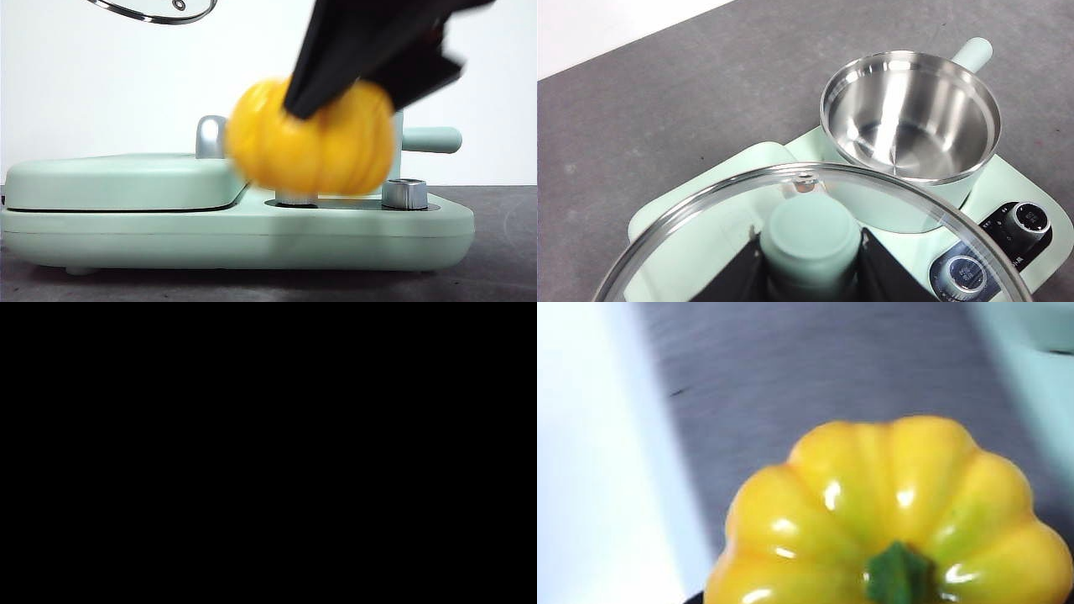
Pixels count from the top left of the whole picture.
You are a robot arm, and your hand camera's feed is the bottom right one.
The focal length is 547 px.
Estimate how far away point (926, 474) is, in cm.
11.1
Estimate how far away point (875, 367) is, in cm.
26.3
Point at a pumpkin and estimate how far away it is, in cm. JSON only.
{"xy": [891, 592], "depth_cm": 9.9}
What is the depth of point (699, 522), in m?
0.26
